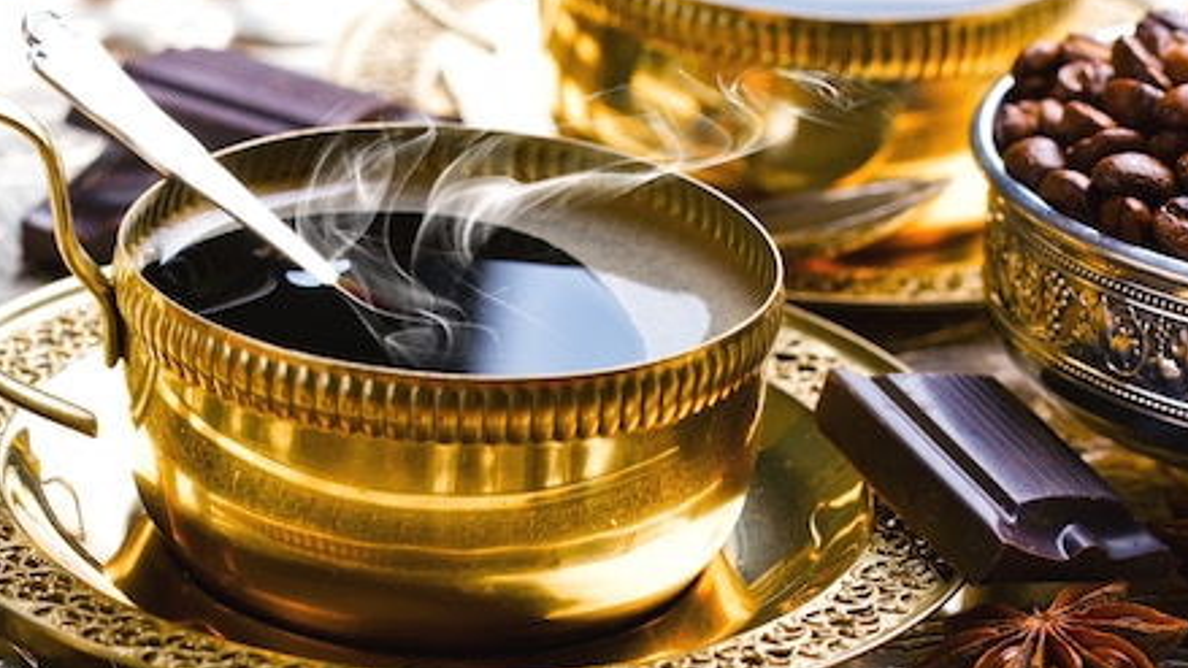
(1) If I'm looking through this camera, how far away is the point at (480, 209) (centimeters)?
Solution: Looks like 47.9cm.
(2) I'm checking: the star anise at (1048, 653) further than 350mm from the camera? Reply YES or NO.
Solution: YES
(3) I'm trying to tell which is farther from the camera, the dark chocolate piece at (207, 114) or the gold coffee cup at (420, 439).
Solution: Probably the dark chocolate piece.
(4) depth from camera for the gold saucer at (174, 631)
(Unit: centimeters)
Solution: I'd say 43.9cm.
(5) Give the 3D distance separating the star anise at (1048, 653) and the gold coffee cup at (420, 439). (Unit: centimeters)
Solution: That's roughly 8.3cm.
